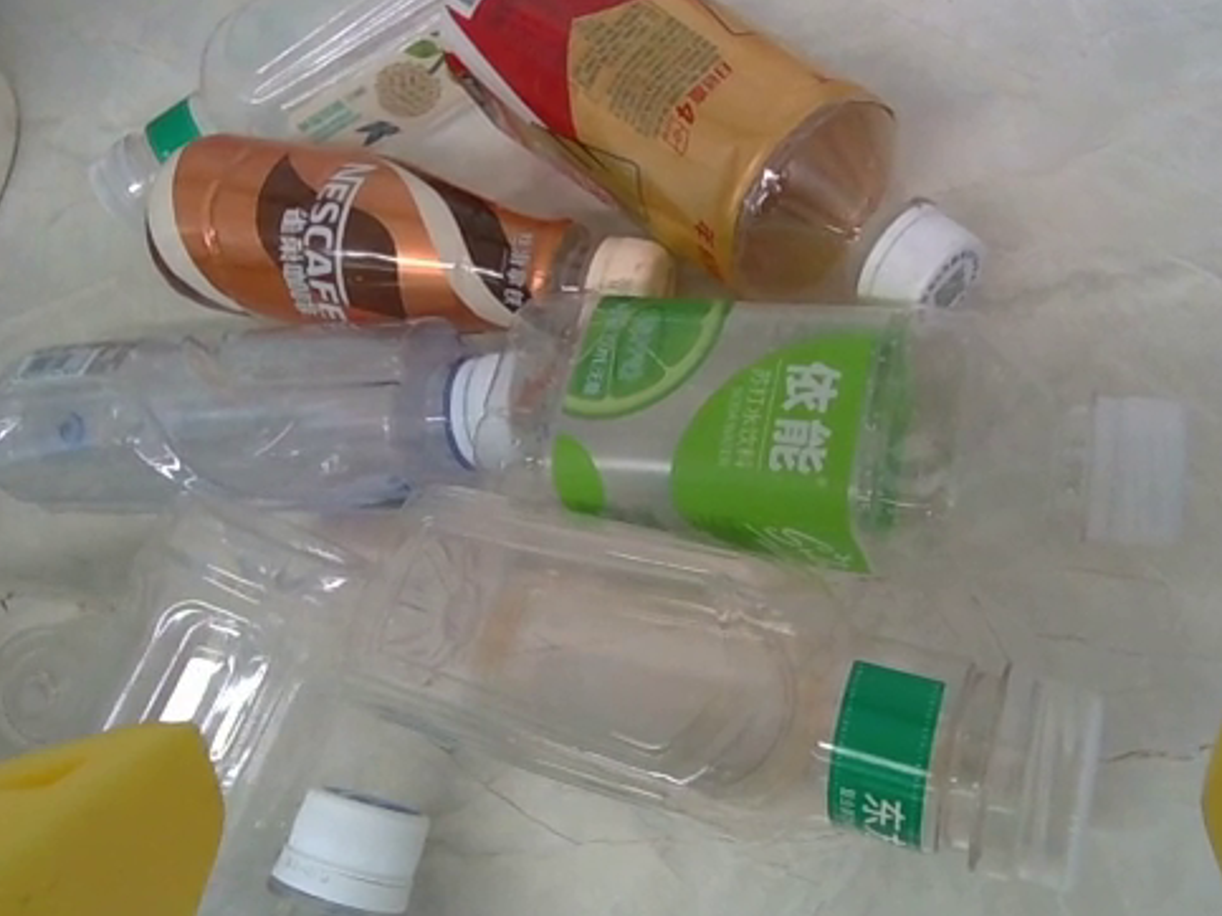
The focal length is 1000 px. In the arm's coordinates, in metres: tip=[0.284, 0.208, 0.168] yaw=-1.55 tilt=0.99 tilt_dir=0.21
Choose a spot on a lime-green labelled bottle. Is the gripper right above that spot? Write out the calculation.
Lime-green labelled bottle: pixel (742, 428)
Where the gripper would land: (903, 863)
Offset right in the picture ≈ -0.019 m
Offset up in the picture ≈ 0.084 m
Picture right, in the arm's axes = (cos(yaw), sin(yaw)) = (cos(-1.55), sin(-1.55)) = (0.021, -1.000)
Picture up, in the arm's axes = (-sin(yaw), cos(yaw)) = (1.000, 0.021)
Move = offset right × picture right + offset up × picture up = -0.019 × (0.021, -1.000) + 0.084 × (1.000, 0.021) = (0.084, 0.021) m
Goal = tip + move = (0.284, 0.208) + (0.084, 0.021) = (0.368, 0.229) m
Distance to move = √(0.084² + 0.021²) = 0.087 m
Lined up (within 0.02 m)? 0.087 ≥ 0.02, so no
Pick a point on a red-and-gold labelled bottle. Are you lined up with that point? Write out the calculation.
Red-and-gold labelled bottle: pixel (654, 61)
Where the gripper would land: (903, 863)
Offset right in the picture ≈ -0.037 m
Offset up in the picture ≈ 0.191 m
Picture right, in the arm's axes = (cos(yaw), sin(yaw)) = (cos(-1.55), sin(-1.55)) = (0.021, -1.000)
Picture up, in the arm's axes = (-sin(yaw), cos(yaw)) = (1.000, 0.021)
Move = offset right × picture right + offset up × picture up = -0.037 × (0.021, -1.000) + 0.191 × (1.000, 0.021) = (0.190, 0.041) m
Goal = tip + move = (0.284, 0.208) + (0.190, 0.041) = (0.474, 0.249) m
Distance to move = √(0.190² + 0.041²) = 0.194 m
Lined up (within 0.02 m)? 0.194 ≥ 0.02, so no
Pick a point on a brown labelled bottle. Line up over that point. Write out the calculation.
Brown labelled bottle: pixel (363, 239)
Where the gripper would land: (903, 863)
Offset right in the picture ≈ -0.132 m
Offset up in the picture ≈ 0.165 m
Picture right, in the arm's axes = (cos(yaw), sin(yaw)) = (cos(-1.55), sin(-1.55)) = (0.021, -1.000)
Picture up, in the arm's axes = (-sin(yaw), cos(yaw)) = (1.000, 0.021)
Move = offset right × picture right + offset up × picture up = -0.132 × (0.021, -1.000) + 0.165 × (1.000, 0.021) = (0.162, 0.135) m
Goal = tip + move = (0.284, 0.208) + (0.162, 0.135) = (0.446, 0.343) m
Distance to move = √(0.162² + 0.135²) = 0.211 m
Lined up already (within 0.02 m)? 0.211 ≥ 0.02, so no
